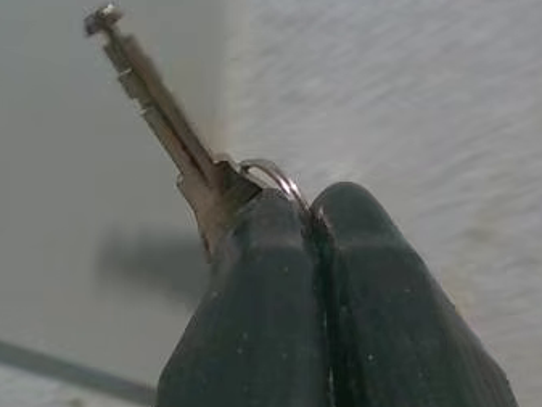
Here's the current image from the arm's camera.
1. depth of the key at <156, 108>
[A] 0.115 meters
[B] 0.053 meters
[C] 0.253 meters
[D] 0.024 meters
[A] 0.115 meters
2. Pick the farther one: the spot at pixel <106, 357> or the spot at pixel <513, 266>.
[A] the spot at pixel <513, 266>
[B] the spot at pixel <106, 357>
[B] the spot at pixel <106, 357>
3. Please estimate how far the spot at pixel <513, 266> lies from the key at <156, 108>.
[A] 0.014 meters
[B] 0.031 meters
[C] 0.146 meters
[D] 0.067 meters
[D] 0.067 meters
4. When you look at this photo, can you tell me which of the two, the spot at pixel <415, 28> or the spot at pixel <147, 216>, is positioned farther away from the camera that took it?
[A] the spot at pixel <415, 28>
[B] the spot at pixel <147, 216>
[B] the spot at pixel <147, 216>
